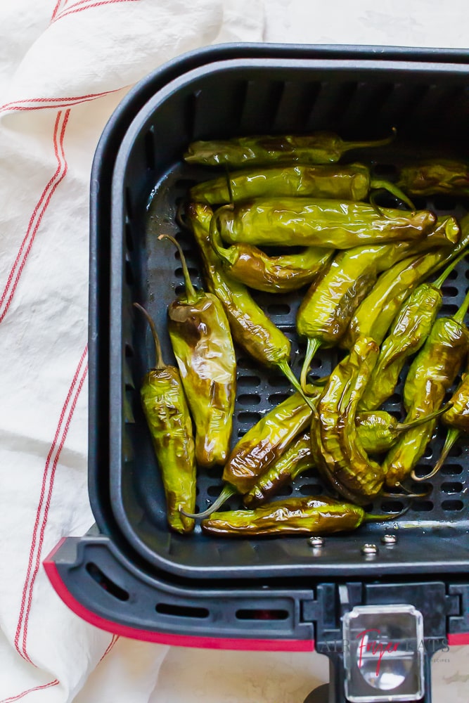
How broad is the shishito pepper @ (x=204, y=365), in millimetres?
25
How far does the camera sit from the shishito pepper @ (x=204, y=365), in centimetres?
44
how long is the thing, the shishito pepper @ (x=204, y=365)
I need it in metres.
0.10
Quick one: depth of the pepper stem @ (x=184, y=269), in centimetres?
43
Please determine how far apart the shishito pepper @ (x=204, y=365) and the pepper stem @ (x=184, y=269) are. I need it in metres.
0.04
